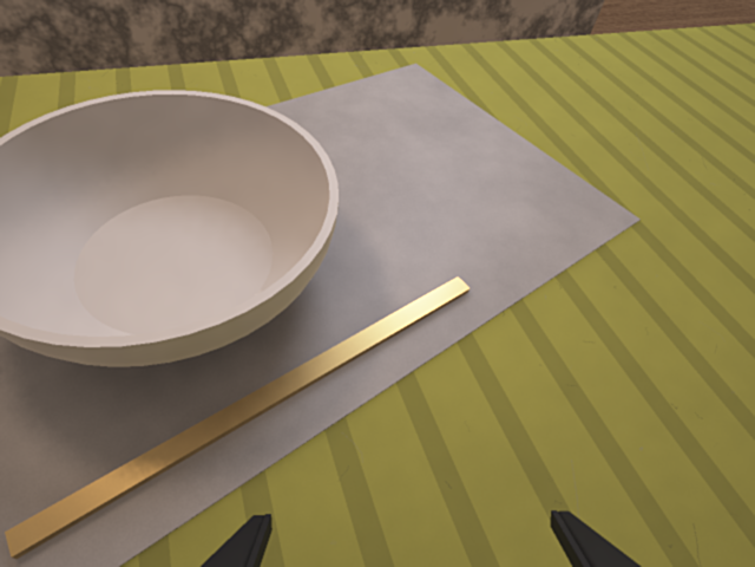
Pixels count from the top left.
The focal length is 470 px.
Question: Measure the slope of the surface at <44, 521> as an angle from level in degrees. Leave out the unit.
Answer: 0

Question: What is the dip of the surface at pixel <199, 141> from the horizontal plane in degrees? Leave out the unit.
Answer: 58

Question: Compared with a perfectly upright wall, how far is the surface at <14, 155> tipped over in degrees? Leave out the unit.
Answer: 7

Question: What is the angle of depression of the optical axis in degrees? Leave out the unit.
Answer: 51

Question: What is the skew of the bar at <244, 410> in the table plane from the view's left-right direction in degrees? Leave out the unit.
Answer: 37

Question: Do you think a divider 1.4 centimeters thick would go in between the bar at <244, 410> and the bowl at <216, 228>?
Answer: Yes

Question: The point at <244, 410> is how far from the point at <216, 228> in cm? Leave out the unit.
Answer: 11.6

